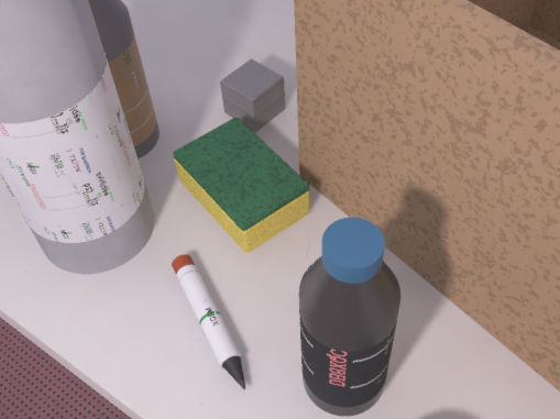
distance from camera to the bottle at (348, 319)?

336 millimeters

So how far away from us is the block at (253, 95) in this picture?

554 millimeters

Distance of the marker at (209, 317) from the lens?

455 millimeters

What's nearer the camera in this picture, point (200, 94) or the sponge at (242, 184)?

The sponge at (242, 184)

Can you tell how far point (517, 412) is from the camera?

421 millimeters

Work out how far point (232, 75) is from the camera's viewpoint.

570 millimeters

distance from camera to point (145, 100)?

540 millimeters

